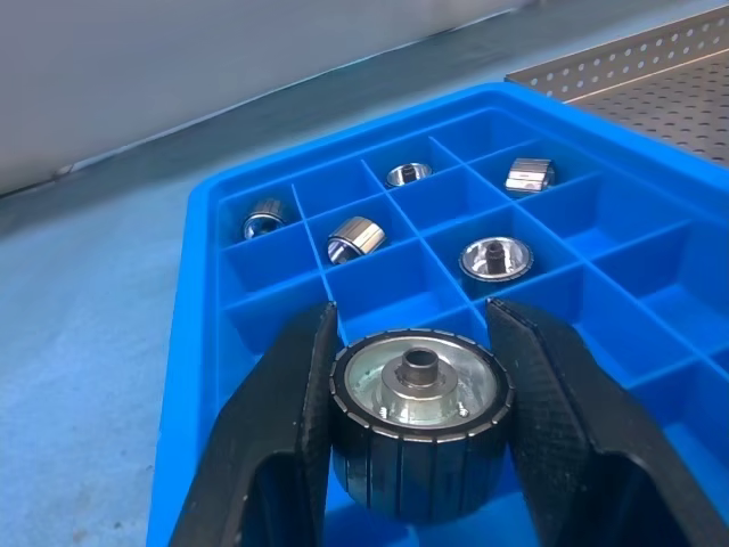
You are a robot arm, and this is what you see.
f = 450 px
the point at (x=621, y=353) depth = 17.1cm
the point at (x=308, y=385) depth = 6.6cm
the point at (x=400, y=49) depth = 65.5cm
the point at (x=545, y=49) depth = 51.0cm
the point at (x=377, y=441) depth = 7.0cm
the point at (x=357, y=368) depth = 8.4cm
